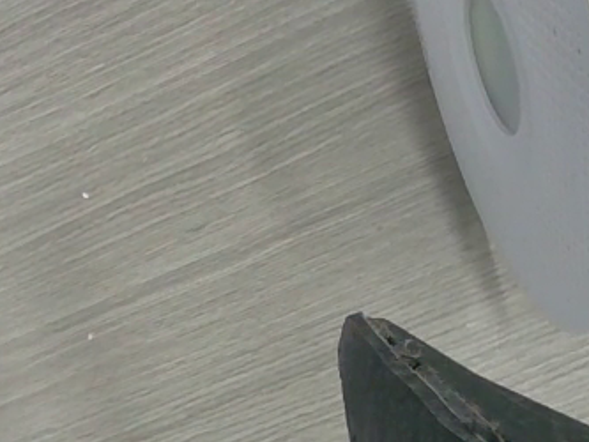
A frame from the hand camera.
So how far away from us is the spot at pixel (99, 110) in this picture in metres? 0.395 metres
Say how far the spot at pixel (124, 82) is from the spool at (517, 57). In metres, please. 0.219 metres
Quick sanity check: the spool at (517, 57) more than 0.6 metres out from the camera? No
